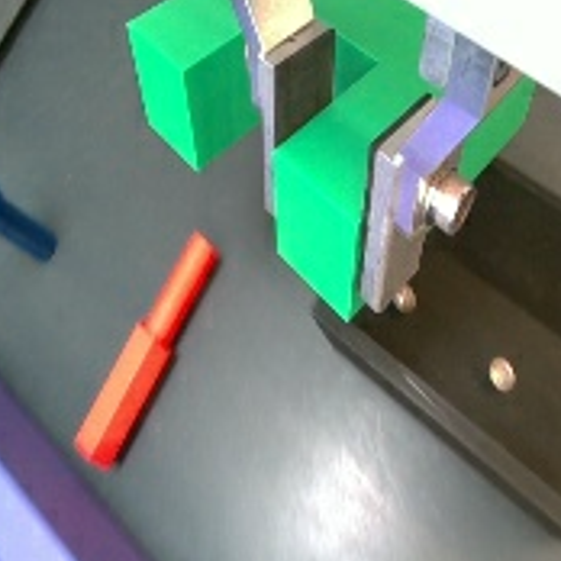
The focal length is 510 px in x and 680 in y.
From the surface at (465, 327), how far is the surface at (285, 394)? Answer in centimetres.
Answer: 9.0 centimetres
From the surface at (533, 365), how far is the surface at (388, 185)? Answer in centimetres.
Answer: 14.1 centimetres
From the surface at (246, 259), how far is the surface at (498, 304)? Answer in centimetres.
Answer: 12.8 centimetres
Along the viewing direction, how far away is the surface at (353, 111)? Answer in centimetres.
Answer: 15.2 centimetres
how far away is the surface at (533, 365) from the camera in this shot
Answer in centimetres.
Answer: 21.8 centimetres
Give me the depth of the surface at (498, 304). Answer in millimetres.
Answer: 228 millimetres
